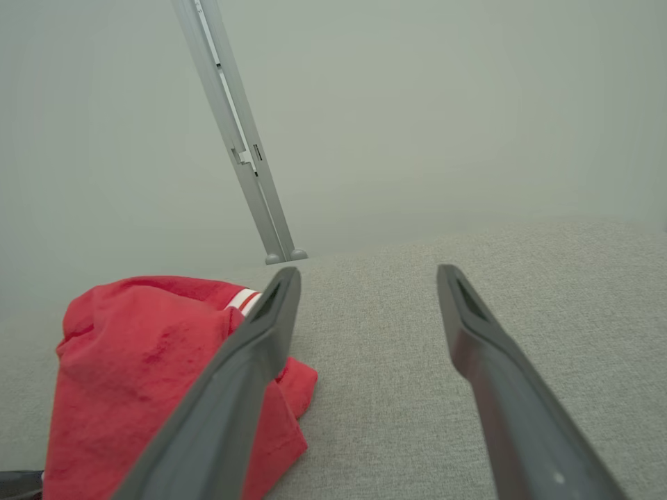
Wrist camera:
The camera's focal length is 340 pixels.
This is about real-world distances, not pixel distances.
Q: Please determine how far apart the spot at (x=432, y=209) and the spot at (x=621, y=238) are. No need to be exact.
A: They're about 0.44 meters apart.
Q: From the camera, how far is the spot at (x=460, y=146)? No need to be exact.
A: Roughly 0.73 meters from the viewpoint.
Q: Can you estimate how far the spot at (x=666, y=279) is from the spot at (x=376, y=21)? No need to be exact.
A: It's about 0.63 meters.
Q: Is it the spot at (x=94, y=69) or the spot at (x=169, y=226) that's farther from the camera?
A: The spot at (x=169, y=226) is more distant.
